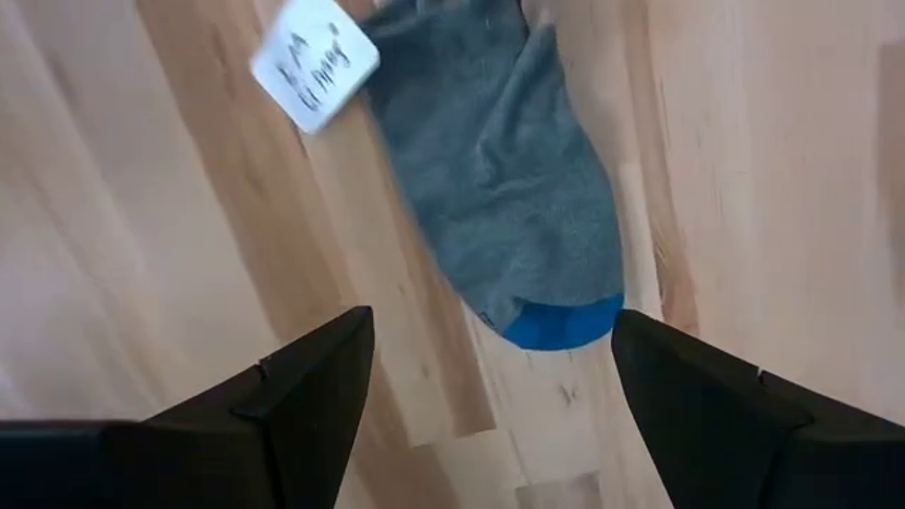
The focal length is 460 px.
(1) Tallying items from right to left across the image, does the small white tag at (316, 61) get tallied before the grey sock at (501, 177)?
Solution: no
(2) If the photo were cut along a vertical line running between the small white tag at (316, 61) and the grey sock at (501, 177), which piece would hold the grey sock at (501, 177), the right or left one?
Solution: right
